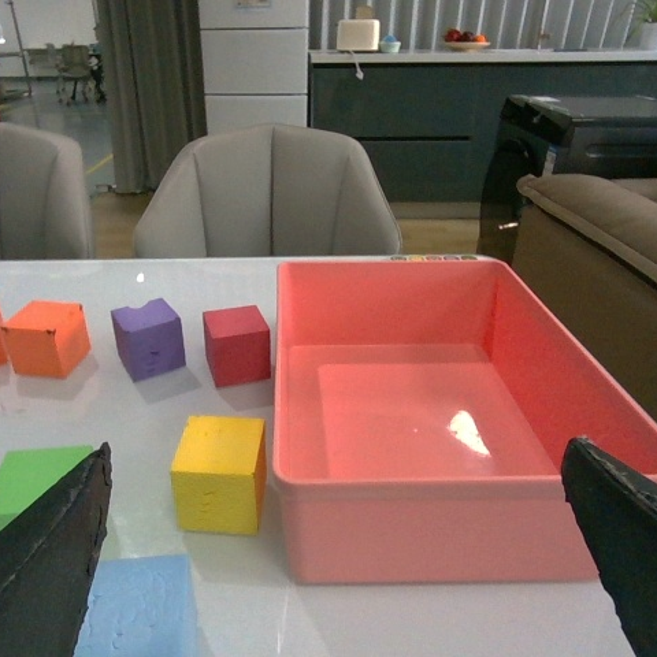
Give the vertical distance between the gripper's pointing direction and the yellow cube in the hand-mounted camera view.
down: 0.200 m
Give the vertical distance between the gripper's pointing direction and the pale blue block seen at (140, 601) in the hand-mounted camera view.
down: 0.199 m
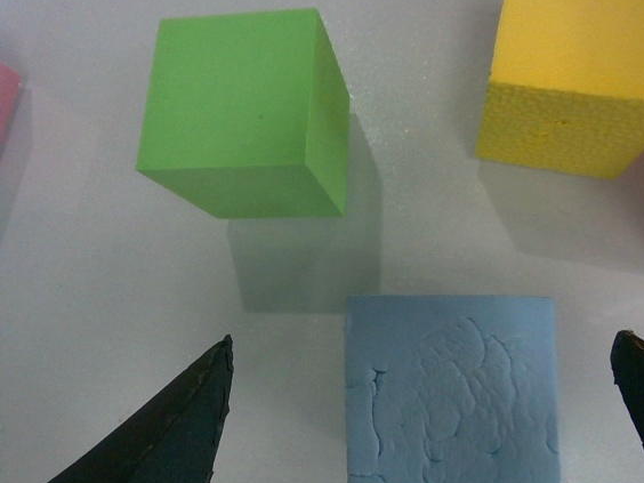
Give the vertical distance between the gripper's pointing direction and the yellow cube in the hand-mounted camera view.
up: 0.049 m
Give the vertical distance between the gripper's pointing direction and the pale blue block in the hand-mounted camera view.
down: 0.024 m
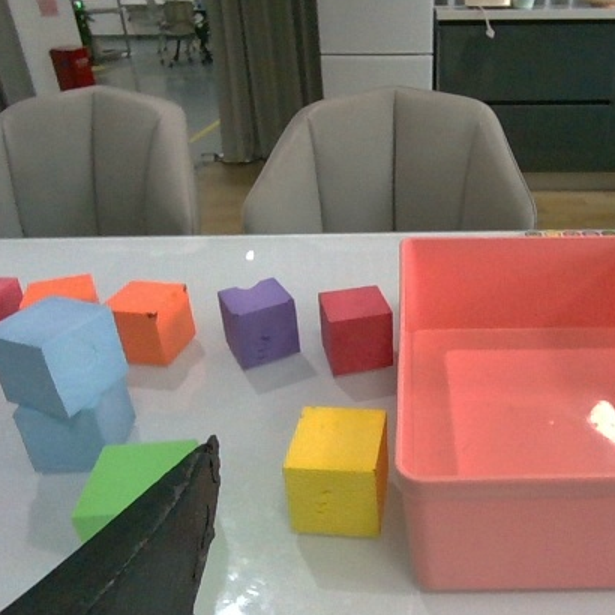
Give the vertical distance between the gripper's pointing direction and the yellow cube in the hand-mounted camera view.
down: 0.200 m
